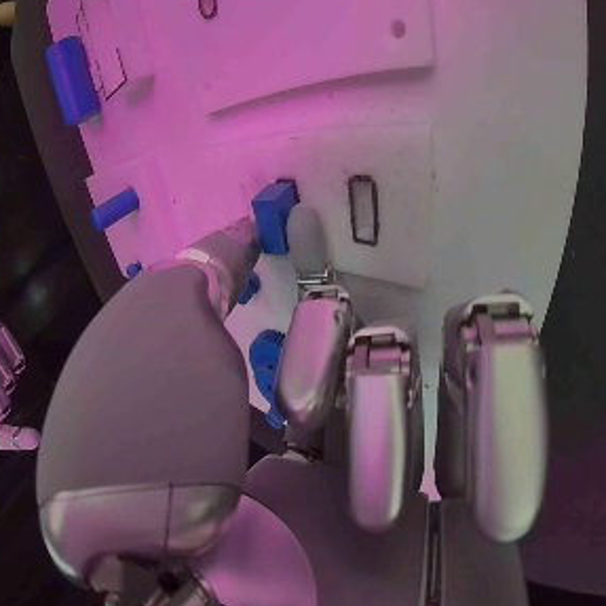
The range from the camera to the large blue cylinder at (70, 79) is 0.152 m.
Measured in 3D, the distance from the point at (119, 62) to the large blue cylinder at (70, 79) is 0.086 m.
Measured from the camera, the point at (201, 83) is 0.121 m away.
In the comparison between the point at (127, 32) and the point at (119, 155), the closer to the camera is the point at (127, 32).
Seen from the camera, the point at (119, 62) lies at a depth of 0.122 m.
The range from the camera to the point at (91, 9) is 0.114 m.
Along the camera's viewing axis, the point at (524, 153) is 0.075 m out.
